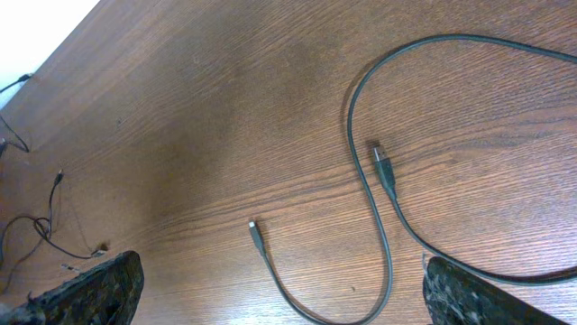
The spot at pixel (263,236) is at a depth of 34.1 cm.
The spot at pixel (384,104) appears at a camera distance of 27.2 cm.
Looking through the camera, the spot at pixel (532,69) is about 22.0 cm away.
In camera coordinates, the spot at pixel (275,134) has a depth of 32.9 cm.
